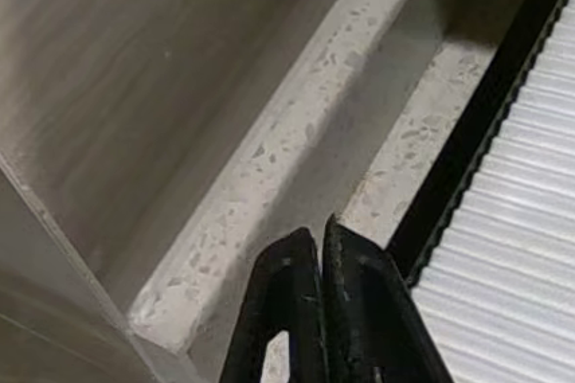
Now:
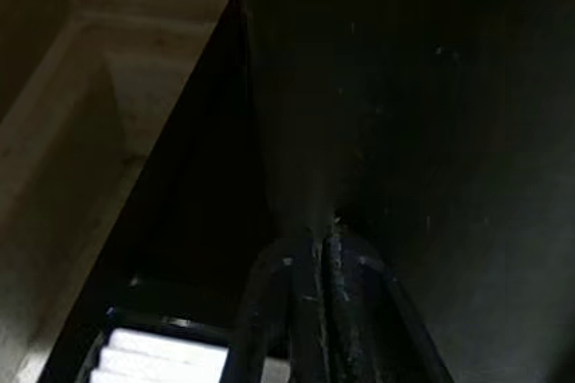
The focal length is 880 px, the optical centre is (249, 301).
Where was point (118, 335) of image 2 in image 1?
out of view
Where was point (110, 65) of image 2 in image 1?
out of view
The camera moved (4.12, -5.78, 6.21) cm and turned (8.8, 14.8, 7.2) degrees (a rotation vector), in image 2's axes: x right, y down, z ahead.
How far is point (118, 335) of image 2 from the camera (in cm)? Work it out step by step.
Same point in image 1: out of view, so can't triangulate
Estimated depth ≈ 17.0 cm
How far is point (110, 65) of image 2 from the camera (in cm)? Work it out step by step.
Same point in image 1: out of view, so can't triangulate
Estimated depth ≈ 27.4 cm
